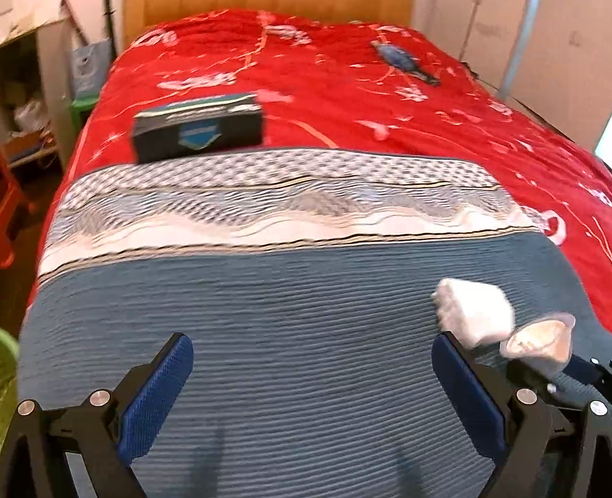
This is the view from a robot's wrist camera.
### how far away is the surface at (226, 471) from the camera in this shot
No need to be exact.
13 cm

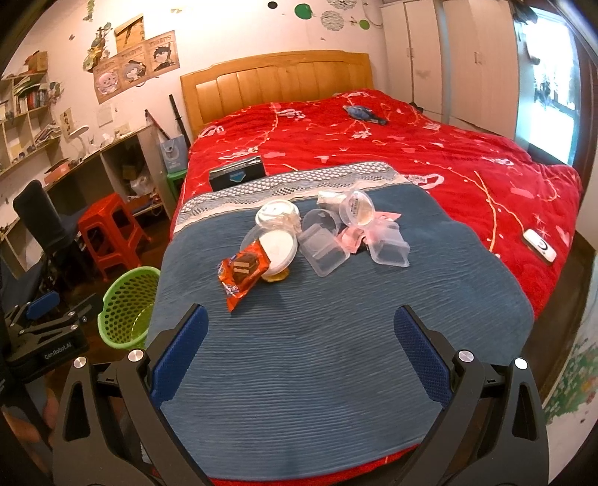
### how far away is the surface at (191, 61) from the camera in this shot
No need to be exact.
132 cm

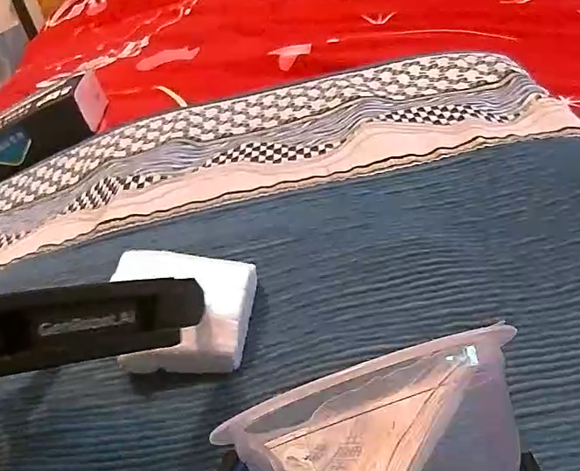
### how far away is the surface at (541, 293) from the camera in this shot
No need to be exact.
20 cm

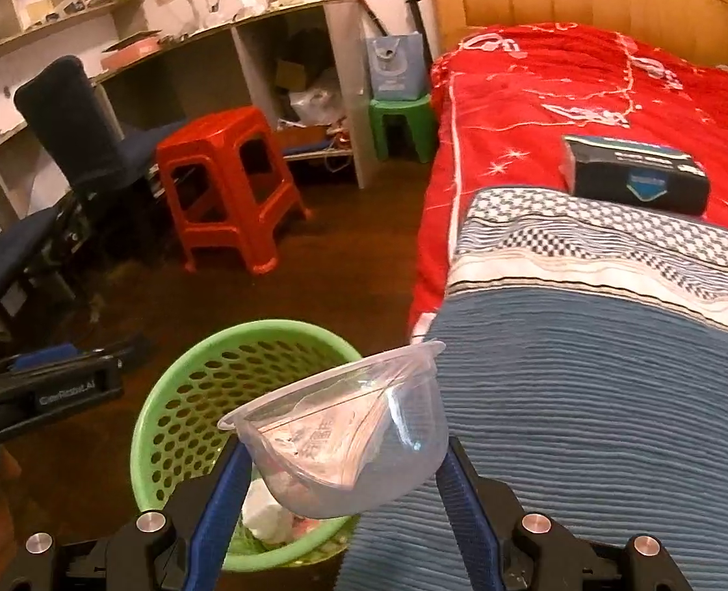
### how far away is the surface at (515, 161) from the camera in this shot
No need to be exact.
48 cm

